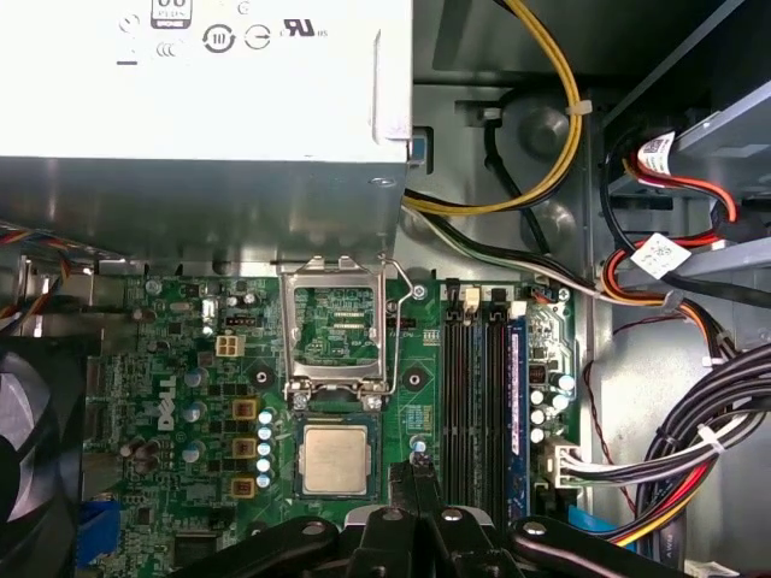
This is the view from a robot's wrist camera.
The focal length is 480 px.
(1) Which is farther from the spot the photo was taken from, the grey power-supply box or the fan? Format: JSON
Solution: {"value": "fan"}
(2) gripper aperture needed for the cpu, in cm? Format: JSON
Solution: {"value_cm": 3.4}
(3) Estimate, in the real 3D scene, the distance from the fan located at x=36, y=446 to the cpu located at x=336, y=459. Give it in cm. Format: JSON
Solution: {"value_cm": 12.0}
(4) Give me the depth of the green board. Give it in cm. Format: JSON
Solution: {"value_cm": 23.6}
